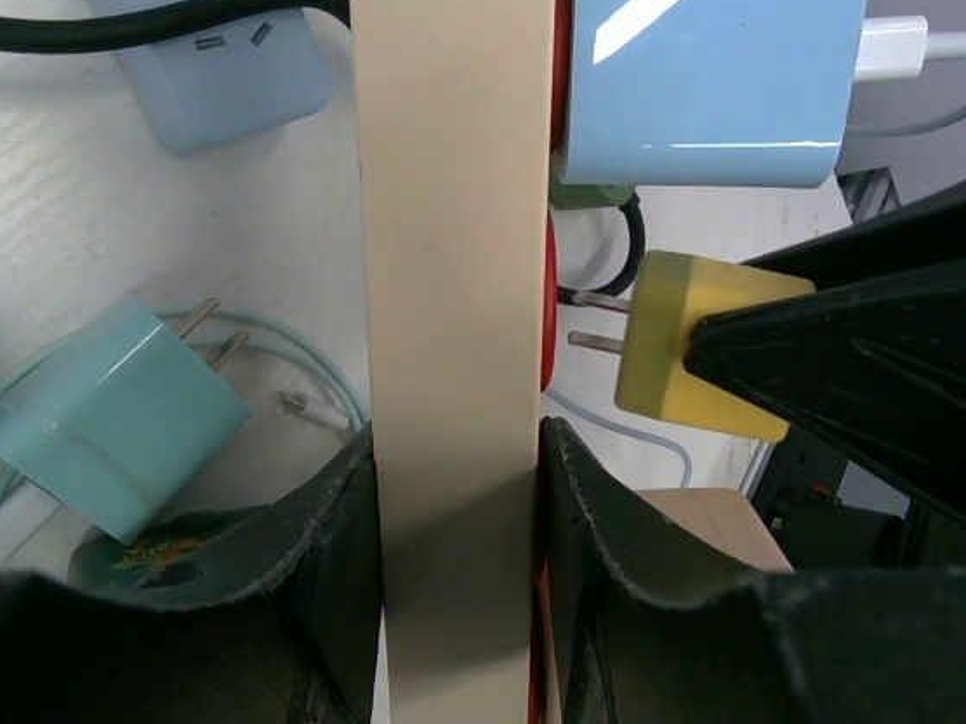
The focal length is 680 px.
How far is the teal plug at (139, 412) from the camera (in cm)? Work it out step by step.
Physical size ≈ 4.3 cm
Edge pixels: (67, 340), (197, 470)
Size in the image = √((197 - 67)² + (470 - 340)²) = 184 px
Distance from the camera = focal length · physical size / size in the image = 680 · 4.3 / 184 = 15.9 cm
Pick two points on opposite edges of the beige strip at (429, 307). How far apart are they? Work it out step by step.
Physical size ≈ 2.6 cm
Edge pixels: (369, 307), (539, 307)
Size in the image = 539 - 369 = 170 px
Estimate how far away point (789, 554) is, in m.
0.363
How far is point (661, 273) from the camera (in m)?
0.167
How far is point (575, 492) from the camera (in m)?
0.100
